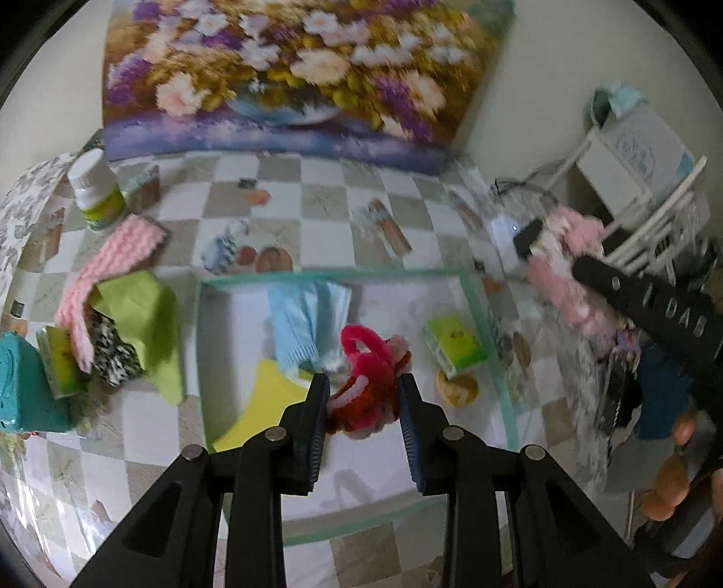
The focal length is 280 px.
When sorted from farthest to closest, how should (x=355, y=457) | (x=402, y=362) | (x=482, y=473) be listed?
(x=355, y=457) > (x=402, y=362) > (x=482, y=473)

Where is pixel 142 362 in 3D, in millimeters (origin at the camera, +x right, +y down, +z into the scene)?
(-184, 44, 179)

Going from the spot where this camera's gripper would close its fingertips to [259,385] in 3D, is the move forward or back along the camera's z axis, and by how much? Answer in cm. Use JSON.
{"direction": "forward", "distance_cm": 6.8}

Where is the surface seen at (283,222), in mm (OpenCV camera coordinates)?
(-90, -104, 307)

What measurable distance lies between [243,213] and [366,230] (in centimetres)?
15.3

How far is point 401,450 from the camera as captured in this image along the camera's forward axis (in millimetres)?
239

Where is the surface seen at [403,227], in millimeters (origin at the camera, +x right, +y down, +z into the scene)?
(59, -112, 360)

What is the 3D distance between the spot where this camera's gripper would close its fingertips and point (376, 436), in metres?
0.135

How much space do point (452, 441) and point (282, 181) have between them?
363 mm

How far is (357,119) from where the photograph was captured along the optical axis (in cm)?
34.4

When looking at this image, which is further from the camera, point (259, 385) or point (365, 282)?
point (365, 282)

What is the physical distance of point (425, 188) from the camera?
1.379 feet

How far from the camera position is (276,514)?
49 millimetres

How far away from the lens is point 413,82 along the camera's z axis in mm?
302

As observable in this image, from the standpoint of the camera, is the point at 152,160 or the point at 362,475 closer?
the point at 362,475

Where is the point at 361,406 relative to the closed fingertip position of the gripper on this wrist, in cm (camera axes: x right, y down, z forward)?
(0.1, 0.4, -2.4)

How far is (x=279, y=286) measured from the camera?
250 mm

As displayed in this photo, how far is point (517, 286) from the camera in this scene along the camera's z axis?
0.396m

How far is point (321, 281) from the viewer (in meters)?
0.263

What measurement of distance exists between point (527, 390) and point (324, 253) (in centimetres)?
32.0

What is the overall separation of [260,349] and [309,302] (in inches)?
2.48

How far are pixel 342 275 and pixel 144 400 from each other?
231 mm

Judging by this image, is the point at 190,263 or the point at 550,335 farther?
the point at 550,335

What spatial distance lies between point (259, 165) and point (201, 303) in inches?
9.18

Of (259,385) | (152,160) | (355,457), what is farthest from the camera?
(152,160)

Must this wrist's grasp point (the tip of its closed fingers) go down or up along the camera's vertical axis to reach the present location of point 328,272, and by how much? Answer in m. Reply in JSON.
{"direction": "up", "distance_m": 0.072}

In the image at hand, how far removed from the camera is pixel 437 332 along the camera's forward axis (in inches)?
10.68
